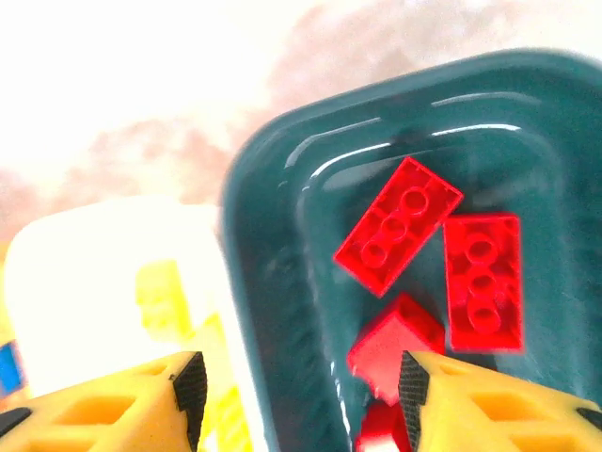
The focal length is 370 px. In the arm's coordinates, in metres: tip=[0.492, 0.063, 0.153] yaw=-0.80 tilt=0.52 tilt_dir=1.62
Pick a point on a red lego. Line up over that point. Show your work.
Red lego: at (417, 200)
Where the gripper would land: (382, 276)
Offset right in the image ≈ 0.016 m
Offset up in the image ≈ 0.039 m
Image right, in the arm's axes = (cos(yaw), sin(yaw)) = (cos(-0.80), sin(-0.80)) = (0.697, -0.717)
Image up, in the arm's axes = (-sin(yaw), cos(yaw)) = (0.717, 0.697)
Move = offset right × image right + offset up × image up = 0.016 × (0.697, -0.717) + 0.039 × (0.717, 0.697) = (0.039, 0.016) m
New position = tip + move = (0.492, 0.063) + (0.039, 0.016) = (0.531, 0.079) m
Length of the move = √(0.039² + 0.016²) = 0.042 m
Lined up already (within 0.02 m)? 0.042 ≥ 0.02, so no
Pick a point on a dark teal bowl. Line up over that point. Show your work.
Dark teal bowl: at (506, 124)
Where the gripper would land: (382, 276)
Offset right in the image ≈ 0.054 m
Offset up in the image ≈ 0.074 m
Image right, in the arm's axes = (cos(yaw), sin(yaw)) = (cos(-0.80), sin(-0.80)) = (0.697, -0.717)
Image up, in the arm's axes = (-sin(yaw), cos(yaw)) = (0.717, 0.697)
Move = offset right × image right + offset up × image up = 0.054 × (0.697, -0.717) + 0.074 × (0.717, 0.697) = (0.091, 0.013) m
New position = tip + move = (0.492, 0.063) + (0.091, 0.013) = (0.583, 0.076) m
Length of the move = √(0.091² + 0.013²) = 0.092 m
Lined up already (within 0.02 m)? 0.092 ≥ 0.02, so no
